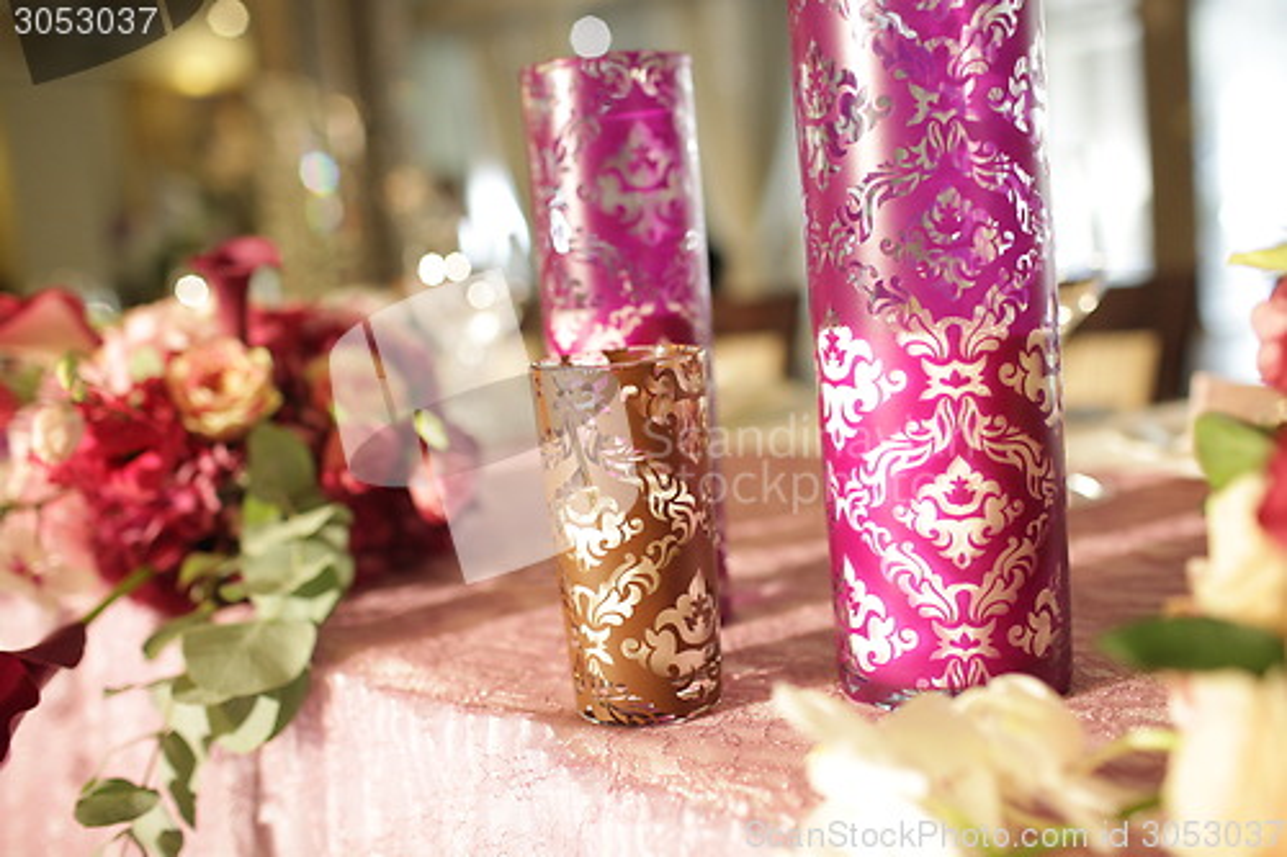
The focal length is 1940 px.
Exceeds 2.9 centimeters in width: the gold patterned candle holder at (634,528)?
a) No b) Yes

b) Yes

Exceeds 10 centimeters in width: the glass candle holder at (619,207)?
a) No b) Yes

a) No

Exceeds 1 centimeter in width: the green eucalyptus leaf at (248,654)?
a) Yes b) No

a) Yes

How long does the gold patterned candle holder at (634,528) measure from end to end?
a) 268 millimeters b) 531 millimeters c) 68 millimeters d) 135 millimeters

d) 135 millimeters

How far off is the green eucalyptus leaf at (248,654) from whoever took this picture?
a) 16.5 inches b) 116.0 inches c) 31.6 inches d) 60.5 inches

c) 31.6 inches

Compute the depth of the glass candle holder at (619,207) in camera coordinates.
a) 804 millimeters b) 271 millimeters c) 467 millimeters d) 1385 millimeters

a) 804 millimeters

